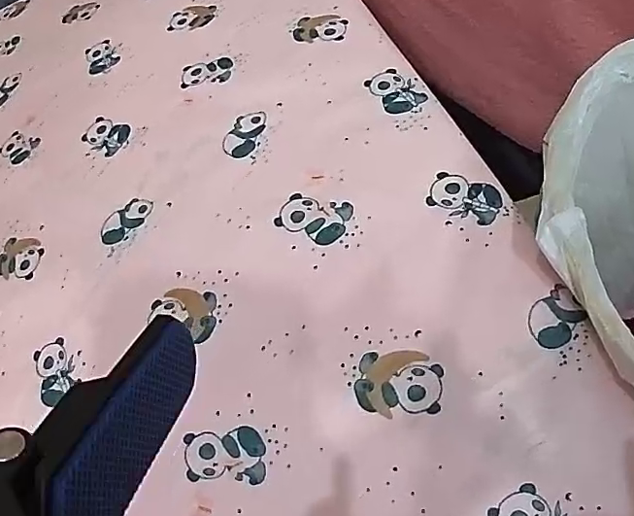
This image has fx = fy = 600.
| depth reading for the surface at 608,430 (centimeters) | 20 |
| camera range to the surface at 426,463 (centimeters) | 21 |
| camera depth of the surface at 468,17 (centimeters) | 44 |
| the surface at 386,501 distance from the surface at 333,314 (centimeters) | 8 |
